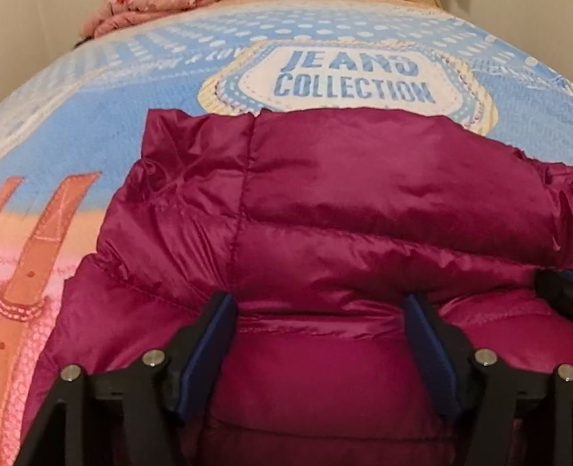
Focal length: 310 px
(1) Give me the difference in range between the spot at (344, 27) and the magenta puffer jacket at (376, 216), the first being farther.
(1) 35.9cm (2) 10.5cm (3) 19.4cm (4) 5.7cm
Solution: (1)
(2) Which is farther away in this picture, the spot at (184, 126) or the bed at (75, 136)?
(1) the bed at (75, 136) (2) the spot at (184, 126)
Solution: (1)
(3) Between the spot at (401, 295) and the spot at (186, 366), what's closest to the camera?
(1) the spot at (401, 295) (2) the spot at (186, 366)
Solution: (2)
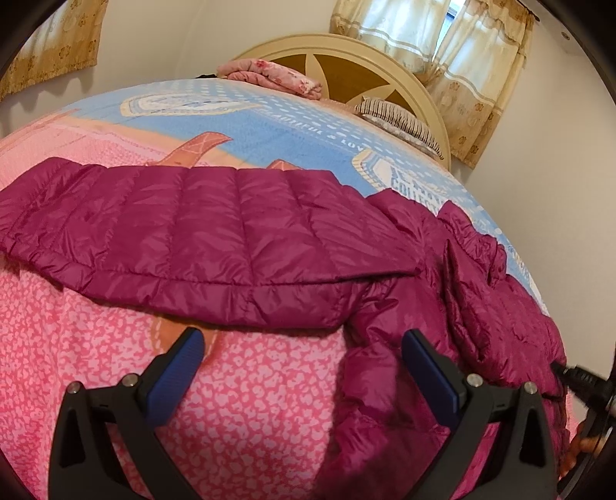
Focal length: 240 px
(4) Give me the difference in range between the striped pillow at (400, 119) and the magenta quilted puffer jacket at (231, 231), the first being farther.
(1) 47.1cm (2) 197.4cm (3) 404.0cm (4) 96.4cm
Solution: (4)
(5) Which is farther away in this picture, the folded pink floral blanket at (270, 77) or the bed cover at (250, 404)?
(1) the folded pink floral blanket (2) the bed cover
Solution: (1)
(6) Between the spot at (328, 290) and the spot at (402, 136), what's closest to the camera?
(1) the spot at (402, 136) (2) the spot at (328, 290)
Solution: (2)
